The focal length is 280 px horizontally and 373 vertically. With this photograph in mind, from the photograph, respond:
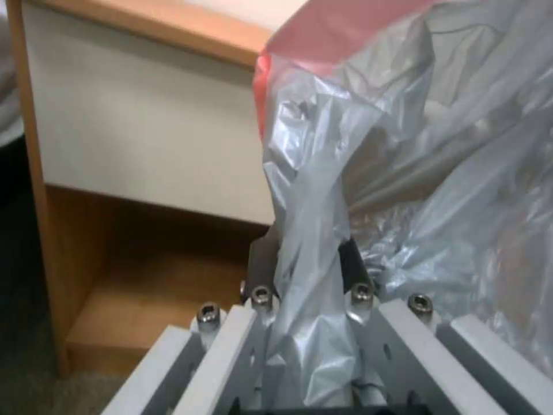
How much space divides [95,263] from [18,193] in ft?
0.456

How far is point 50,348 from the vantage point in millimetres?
475

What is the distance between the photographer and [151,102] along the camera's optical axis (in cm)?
31.1

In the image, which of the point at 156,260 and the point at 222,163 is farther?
the point at 156,260

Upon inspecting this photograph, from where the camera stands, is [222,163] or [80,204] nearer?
[222,163]

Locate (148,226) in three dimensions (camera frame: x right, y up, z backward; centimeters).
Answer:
(-29.7, -2.9, -65.1)

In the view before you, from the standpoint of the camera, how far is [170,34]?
27.7 centimetres

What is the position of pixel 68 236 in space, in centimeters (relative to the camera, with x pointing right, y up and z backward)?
(-29.8, -2.8, -39.7)

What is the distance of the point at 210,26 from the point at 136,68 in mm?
102

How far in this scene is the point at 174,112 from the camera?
318 mm

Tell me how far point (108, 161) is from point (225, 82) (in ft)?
0.515

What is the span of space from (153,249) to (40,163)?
12.11 inches

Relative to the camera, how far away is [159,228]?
659 mm

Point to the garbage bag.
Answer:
(314, 253)

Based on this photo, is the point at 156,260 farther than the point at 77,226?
Yes

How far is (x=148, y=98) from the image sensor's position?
1.014 feet

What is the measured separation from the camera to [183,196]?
35.7 cm

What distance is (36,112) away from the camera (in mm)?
300
